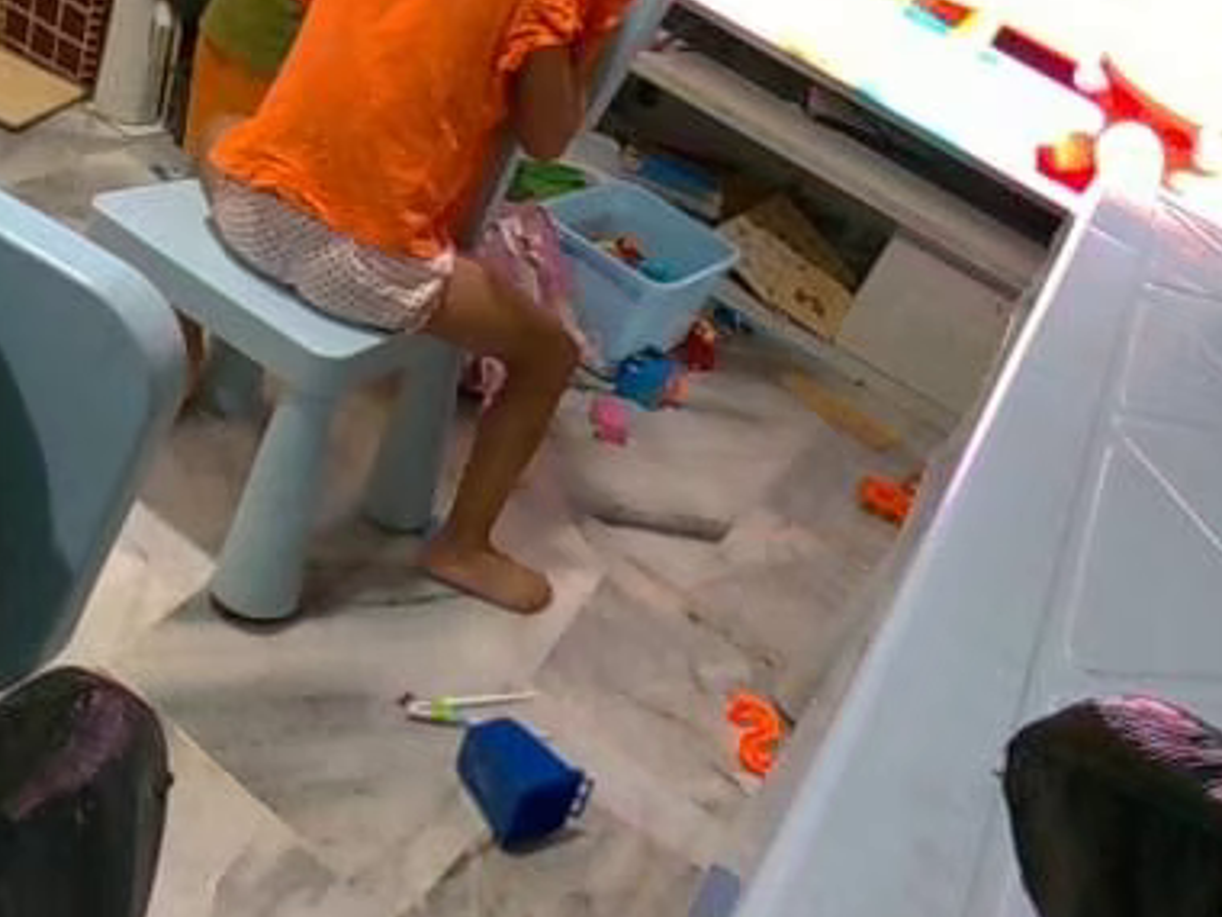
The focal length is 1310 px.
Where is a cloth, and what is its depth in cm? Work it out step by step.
Position in the image: (348, 281)
Edge pixels: (217, 226), (436, 299)
Apparent span = √((436 − 217)² + (299 − 226)²) = 231 px
Real span ≈ 20.7 cm
Distance from the camera = focal length × real span / apparent span = 1310 × 20.7 / 231 = 117.4 cm
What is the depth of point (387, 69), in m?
1.065
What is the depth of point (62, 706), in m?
0.092
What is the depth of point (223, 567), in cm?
124.2
